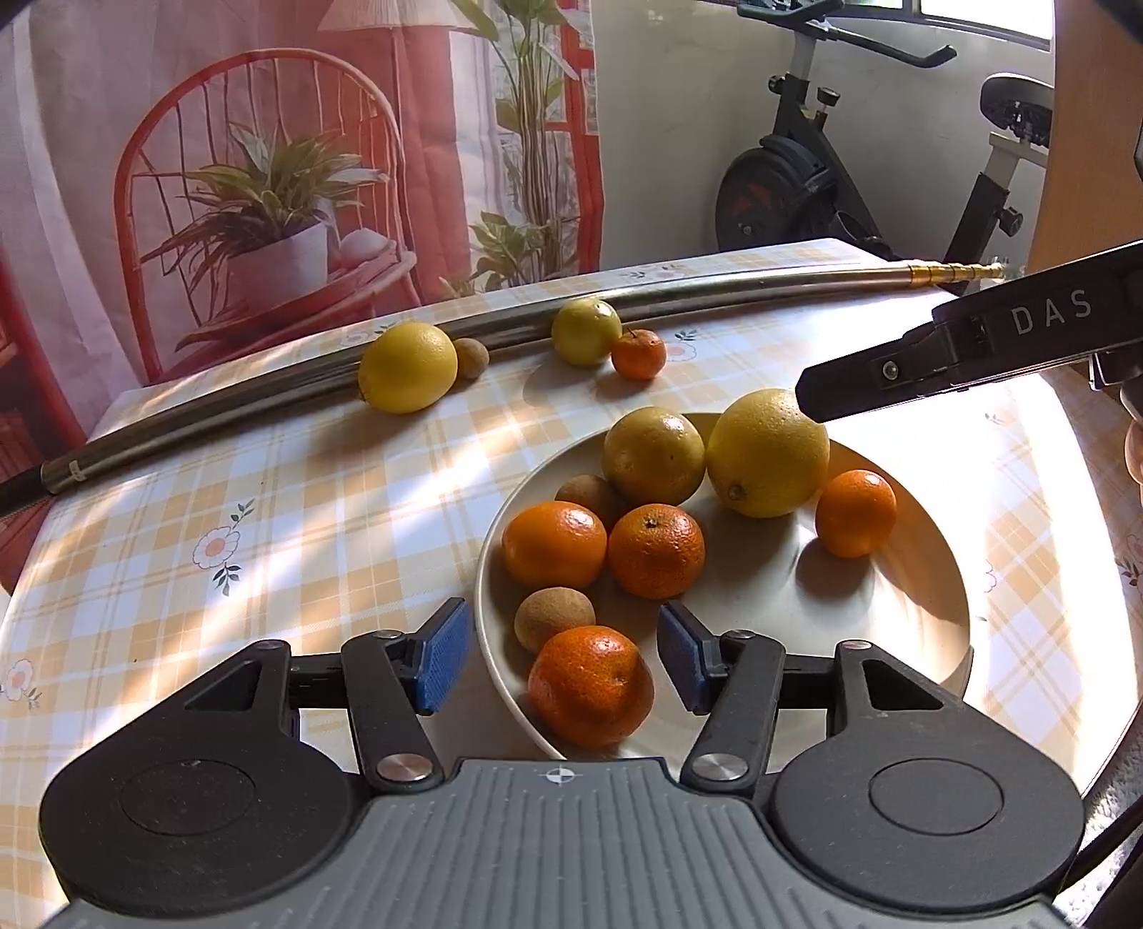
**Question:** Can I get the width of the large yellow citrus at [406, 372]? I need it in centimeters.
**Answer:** 6.2 cm

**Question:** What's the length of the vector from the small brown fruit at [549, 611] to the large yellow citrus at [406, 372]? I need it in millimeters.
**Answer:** 183 mm

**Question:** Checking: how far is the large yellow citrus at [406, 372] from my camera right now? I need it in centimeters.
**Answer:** 29.8 cm

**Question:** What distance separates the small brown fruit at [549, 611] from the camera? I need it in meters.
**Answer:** 0.178 m

